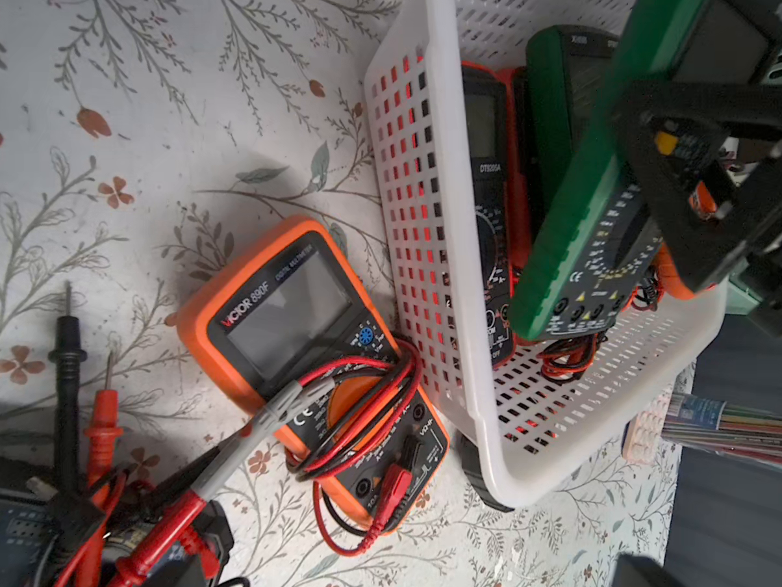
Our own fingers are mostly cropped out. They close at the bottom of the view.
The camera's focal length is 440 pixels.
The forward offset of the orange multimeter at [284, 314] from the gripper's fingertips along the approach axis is 11.9 centimetres.
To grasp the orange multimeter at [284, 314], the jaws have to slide left.
